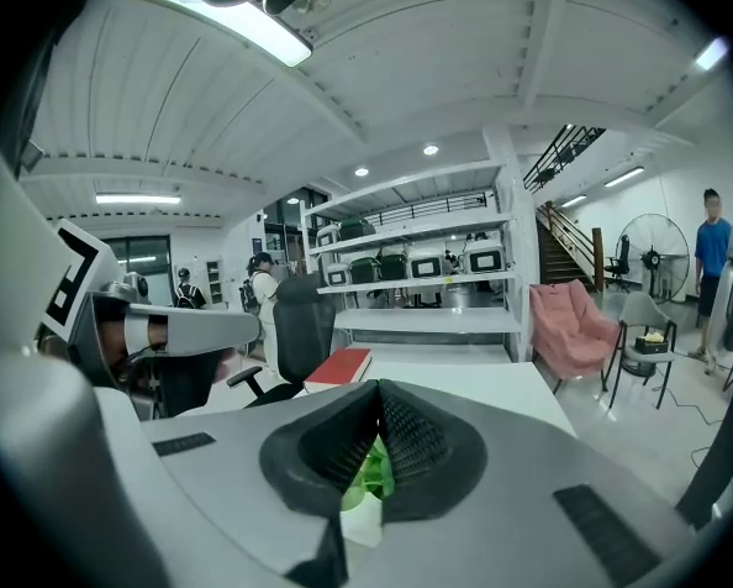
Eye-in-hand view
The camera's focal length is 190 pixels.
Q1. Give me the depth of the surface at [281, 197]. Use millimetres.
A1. 2931 millimetres.

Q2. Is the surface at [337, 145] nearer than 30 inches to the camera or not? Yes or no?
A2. No.

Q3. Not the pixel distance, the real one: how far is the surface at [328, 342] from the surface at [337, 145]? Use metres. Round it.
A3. 2.53 metres.

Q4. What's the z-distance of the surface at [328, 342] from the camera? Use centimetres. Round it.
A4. 105 centimetres.

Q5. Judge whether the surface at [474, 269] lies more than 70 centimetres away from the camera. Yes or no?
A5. Yes.

